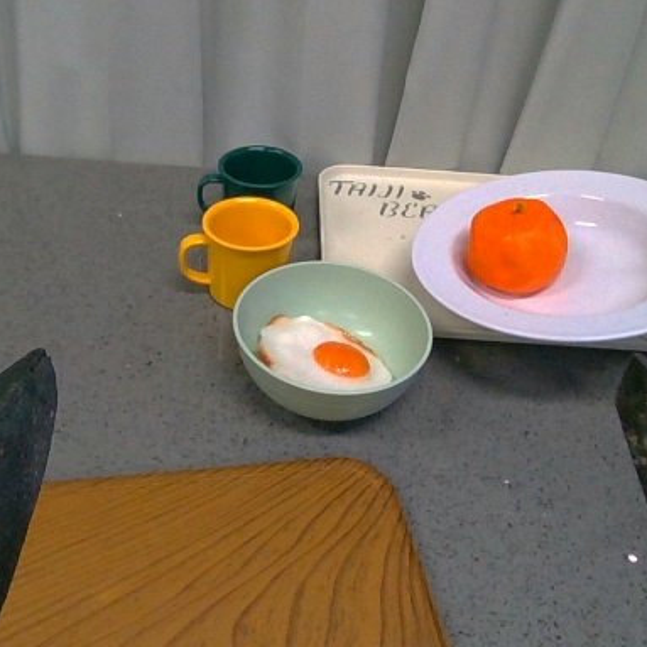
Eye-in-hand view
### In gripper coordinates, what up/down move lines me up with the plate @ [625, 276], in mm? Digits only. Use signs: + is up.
-180

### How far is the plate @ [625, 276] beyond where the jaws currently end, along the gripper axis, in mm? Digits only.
315

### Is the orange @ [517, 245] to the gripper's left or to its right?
right

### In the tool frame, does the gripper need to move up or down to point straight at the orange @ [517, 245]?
down

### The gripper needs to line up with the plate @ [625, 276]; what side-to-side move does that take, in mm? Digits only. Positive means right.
238

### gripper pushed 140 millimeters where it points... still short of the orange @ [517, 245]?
Yes

